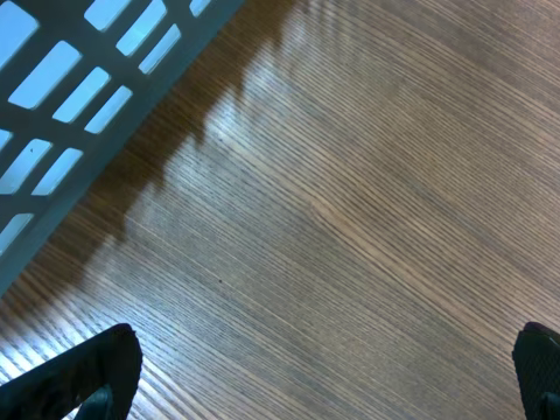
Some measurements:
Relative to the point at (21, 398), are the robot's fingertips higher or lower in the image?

higher

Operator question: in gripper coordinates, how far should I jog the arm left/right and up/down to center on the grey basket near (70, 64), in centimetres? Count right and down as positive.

[-9, -6]

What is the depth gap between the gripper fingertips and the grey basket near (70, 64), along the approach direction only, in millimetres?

76

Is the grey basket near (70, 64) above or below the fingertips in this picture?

above

